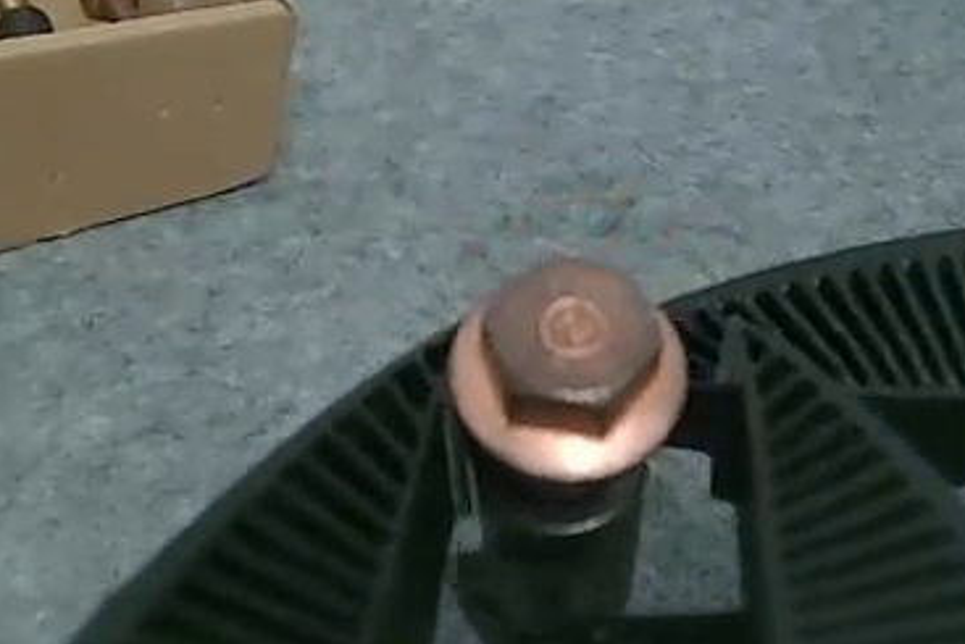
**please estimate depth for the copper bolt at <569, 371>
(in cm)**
About 11.0 cm

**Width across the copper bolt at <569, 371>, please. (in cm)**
About 2.0 cm

